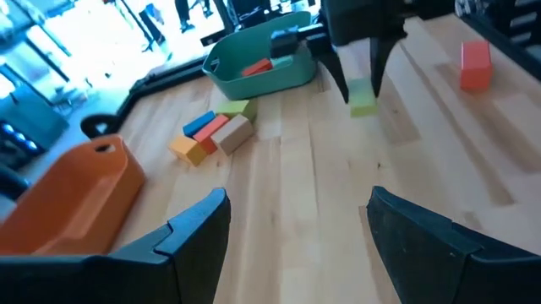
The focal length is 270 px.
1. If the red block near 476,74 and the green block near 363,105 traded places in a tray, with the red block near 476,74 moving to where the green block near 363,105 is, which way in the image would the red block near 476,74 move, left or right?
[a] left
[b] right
a
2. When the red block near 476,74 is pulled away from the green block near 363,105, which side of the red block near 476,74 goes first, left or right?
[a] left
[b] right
b
